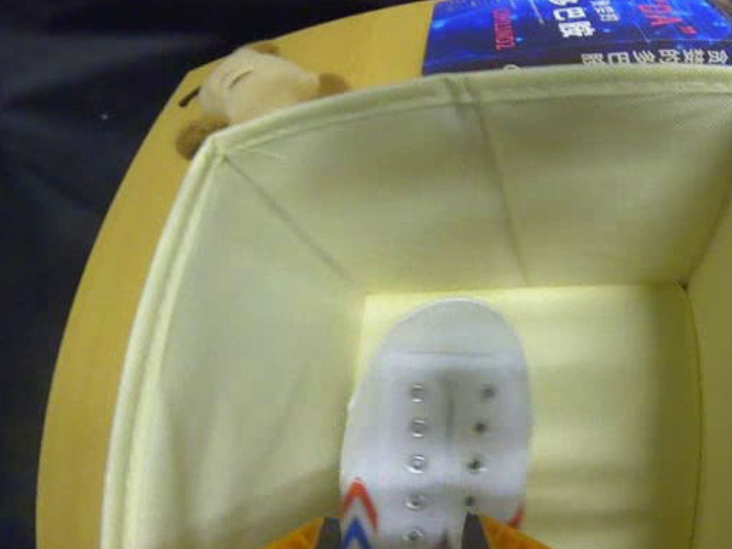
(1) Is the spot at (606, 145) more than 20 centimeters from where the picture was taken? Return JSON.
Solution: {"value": false}
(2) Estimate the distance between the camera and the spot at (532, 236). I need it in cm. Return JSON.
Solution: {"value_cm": 19.8}
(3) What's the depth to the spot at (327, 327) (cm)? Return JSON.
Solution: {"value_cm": 23.2}
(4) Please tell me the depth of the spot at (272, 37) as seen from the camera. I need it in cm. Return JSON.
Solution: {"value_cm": 66.7}
